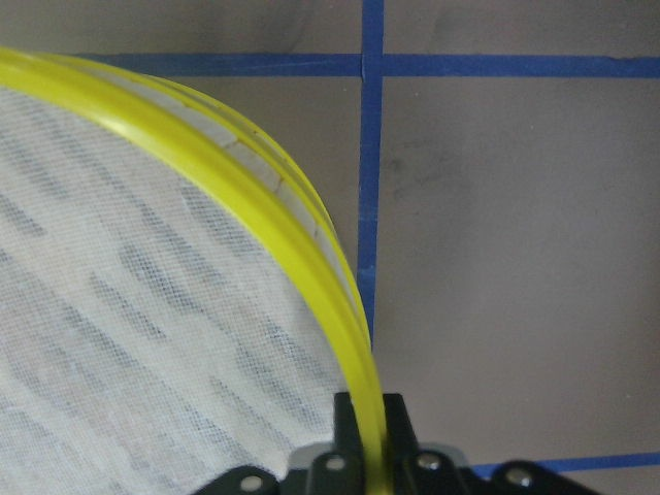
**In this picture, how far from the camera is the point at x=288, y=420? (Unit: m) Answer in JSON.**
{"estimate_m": 0.165}

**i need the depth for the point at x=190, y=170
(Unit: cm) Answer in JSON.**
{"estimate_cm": 10.2}

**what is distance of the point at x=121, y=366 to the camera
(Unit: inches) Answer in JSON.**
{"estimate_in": 6.6}

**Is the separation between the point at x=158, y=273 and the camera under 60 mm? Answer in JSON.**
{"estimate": false}

